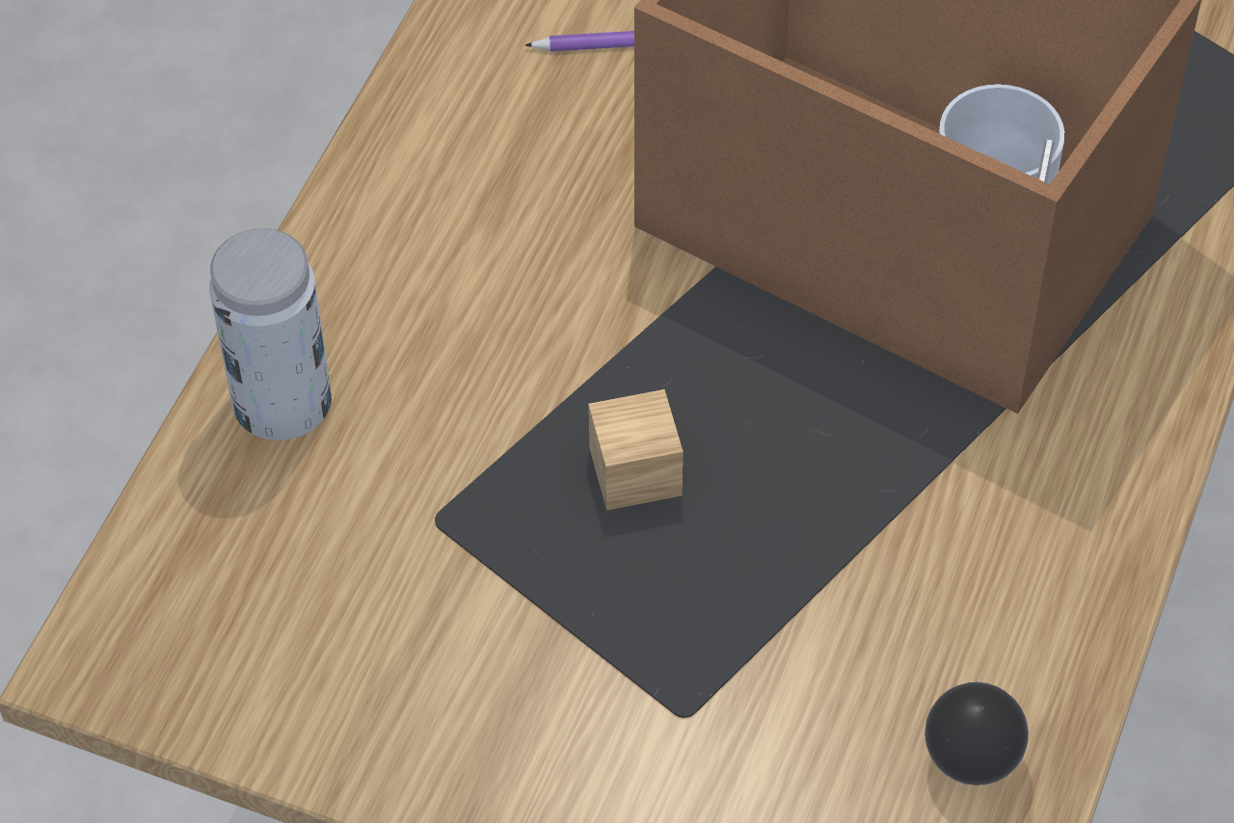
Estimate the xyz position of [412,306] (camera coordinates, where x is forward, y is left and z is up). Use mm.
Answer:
(1974, 140, 71)

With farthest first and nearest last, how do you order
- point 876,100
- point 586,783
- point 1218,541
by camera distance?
point 1218,541 > point 876,100 > point 586,783

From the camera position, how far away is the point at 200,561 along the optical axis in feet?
6.088

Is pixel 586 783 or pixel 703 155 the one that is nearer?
pixel 586 783

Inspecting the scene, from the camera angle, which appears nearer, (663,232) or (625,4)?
(663,232)

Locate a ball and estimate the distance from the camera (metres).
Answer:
(977,733), 1.713 metres

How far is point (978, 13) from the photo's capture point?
1949 millimetres

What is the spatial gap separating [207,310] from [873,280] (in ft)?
3.705

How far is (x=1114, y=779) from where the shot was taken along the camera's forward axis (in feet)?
8.405

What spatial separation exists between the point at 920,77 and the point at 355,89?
1.126 m

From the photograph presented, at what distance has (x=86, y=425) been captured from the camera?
279.1 cm

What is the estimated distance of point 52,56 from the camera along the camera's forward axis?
306.9 centimetres

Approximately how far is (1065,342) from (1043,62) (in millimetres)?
189

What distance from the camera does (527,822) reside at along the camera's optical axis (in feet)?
5.728

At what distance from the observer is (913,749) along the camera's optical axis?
177.3 centimetres

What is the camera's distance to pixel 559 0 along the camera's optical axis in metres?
2.138

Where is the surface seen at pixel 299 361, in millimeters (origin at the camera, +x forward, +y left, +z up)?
(1844, 203, 32)

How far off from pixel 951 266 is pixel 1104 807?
33.81 inches
